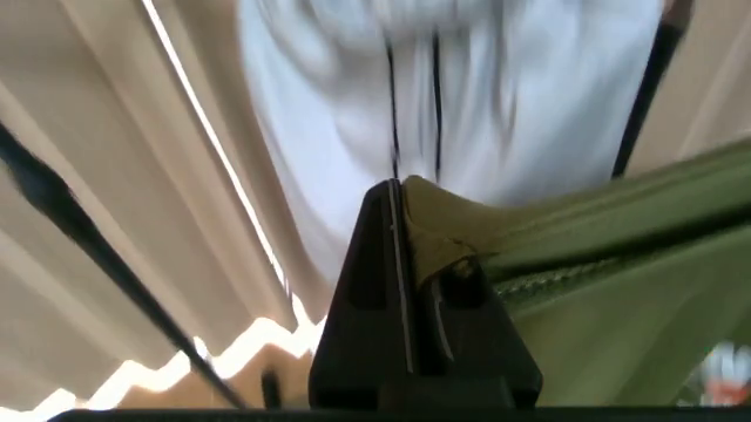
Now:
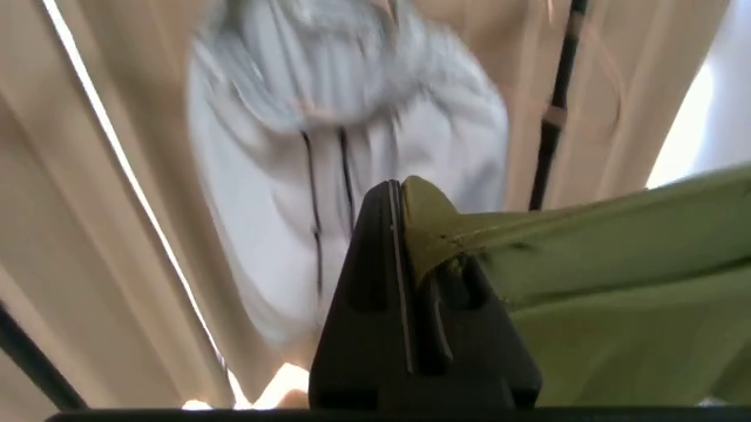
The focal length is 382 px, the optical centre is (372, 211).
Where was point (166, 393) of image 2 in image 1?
[238, 312]
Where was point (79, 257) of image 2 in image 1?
[154, 183]
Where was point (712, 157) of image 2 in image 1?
out of view
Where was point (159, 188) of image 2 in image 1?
[223, 114]
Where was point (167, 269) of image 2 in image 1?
[234, 196]
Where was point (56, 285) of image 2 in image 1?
[137, 209]
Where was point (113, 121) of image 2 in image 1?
[175, 42]
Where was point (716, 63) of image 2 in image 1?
out of view
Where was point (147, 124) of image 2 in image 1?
[208, 46]
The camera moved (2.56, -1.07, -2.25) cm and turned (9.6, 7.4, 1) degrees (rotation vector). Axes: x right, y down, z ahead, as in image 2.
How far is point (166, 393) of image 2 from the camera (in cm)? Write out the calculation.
Same point in image 1: (238, 312)
Lens distortion: small
With the camera's turn undone = (238, 312) rotated by (-9.6, -7.4, -1) degrees = (171, 396)
Shift in x = 171 - 166 = 5 px, too small to triangulate
Depth ~ 79.0 cm
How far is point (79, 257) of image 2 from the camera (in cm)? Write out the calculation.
Same point in image 1: (154, 183)
Lens distortion: small
With the camera's turn undone = (154, 183) rotated by (-9.6, -7.4, -1) degrees = (82, 252)
Shift in y = 252 - 257 = -5 px, too small to triangulate
Depth ~ 57.5 cm
